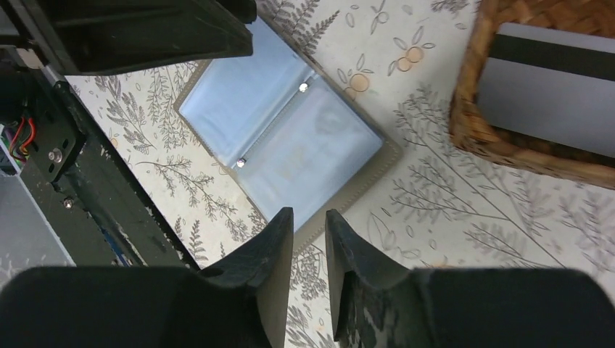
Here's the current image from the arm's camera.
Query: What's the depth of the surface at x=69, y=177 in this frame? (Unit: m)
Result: About 0.317 m.
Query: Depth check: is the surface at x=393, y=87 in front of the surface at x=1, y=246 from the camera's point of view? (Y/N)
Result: Y.
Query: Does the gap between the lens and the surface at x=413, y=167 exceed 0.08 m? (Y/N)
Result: Y.
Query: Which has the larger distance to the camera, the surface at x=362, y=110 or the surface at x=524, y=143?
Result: The surface at x=362, y=110.
